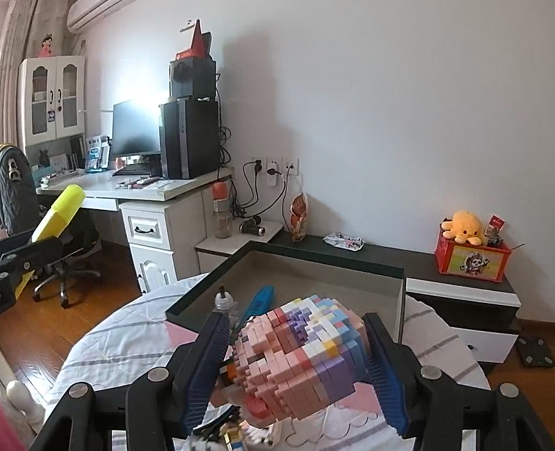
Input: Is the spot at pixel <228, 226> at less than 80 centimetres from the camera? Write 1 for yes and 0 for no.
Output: 0
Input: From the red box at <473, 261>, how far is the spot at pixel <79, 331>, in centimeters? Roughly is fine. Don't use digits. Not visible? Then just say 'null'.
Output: two hundred two centimetres
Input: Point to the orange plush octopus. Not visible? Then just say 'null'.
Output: <461, 224>
